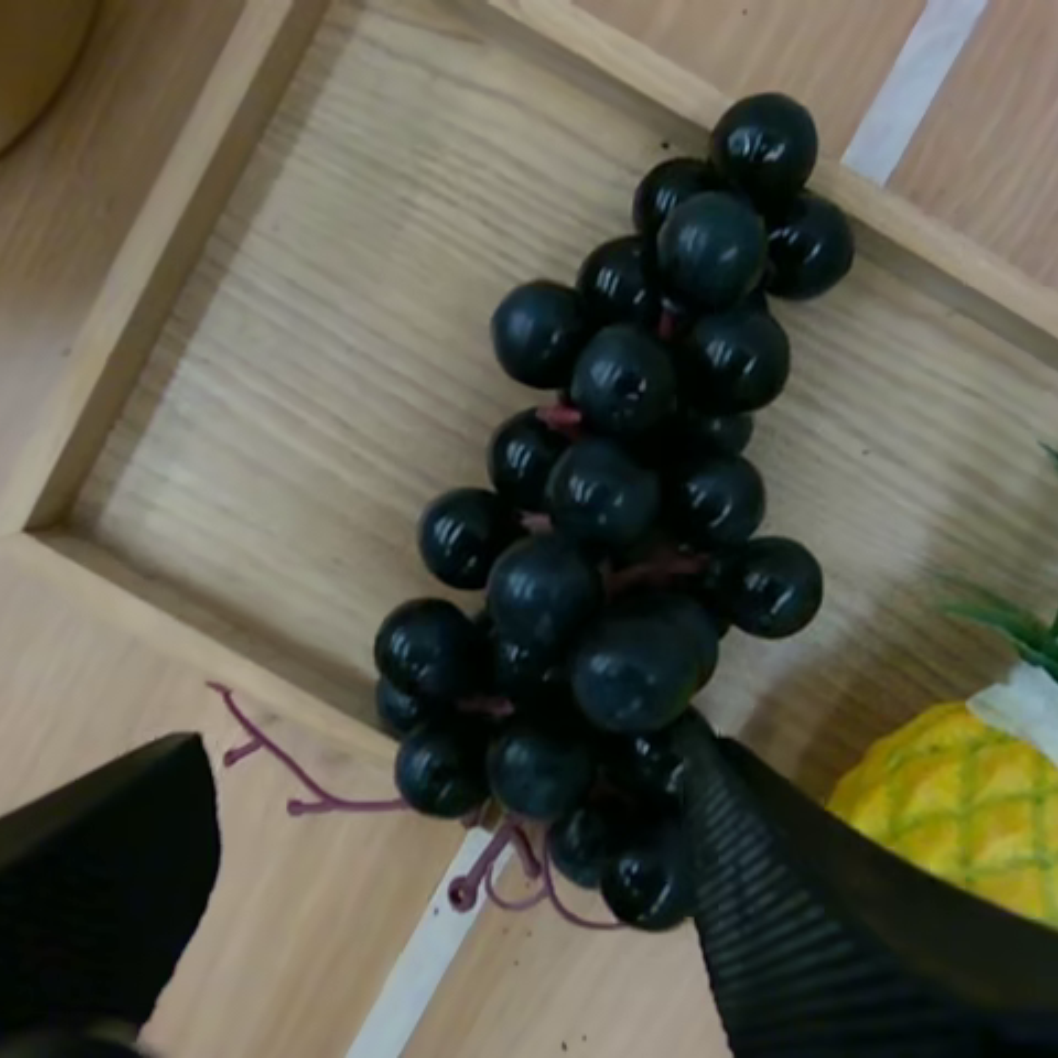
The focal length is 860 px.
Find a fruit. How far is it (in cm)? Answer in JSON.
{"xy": [538, 320], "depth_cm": 16.1}
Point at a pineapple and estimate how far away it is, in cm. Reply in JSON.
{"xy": [1019, 792], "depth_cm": 15.1}
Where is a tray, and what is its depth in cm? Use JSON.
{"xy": [285, 380], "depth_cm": 19.5}
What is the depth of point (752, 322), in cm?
15.8
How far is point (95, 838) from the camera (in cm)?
8.8
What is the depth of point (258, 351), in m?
0.194
